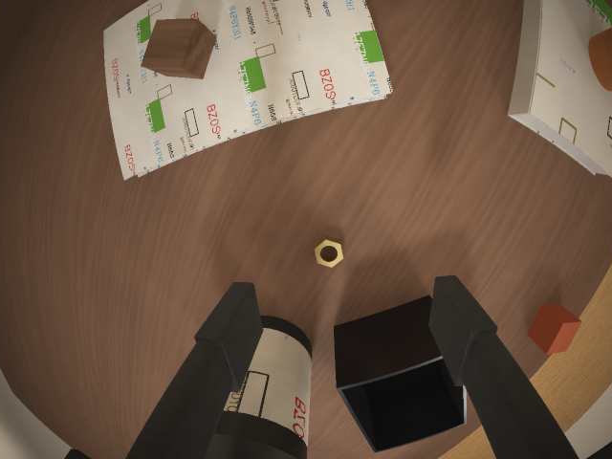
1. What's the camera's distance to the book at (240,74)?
Roughly 129 mm
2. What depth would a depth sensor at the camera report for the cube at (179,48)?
Roughly 103 mm
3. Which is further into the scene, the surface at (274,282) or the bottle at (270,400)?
The surface at (274,282)
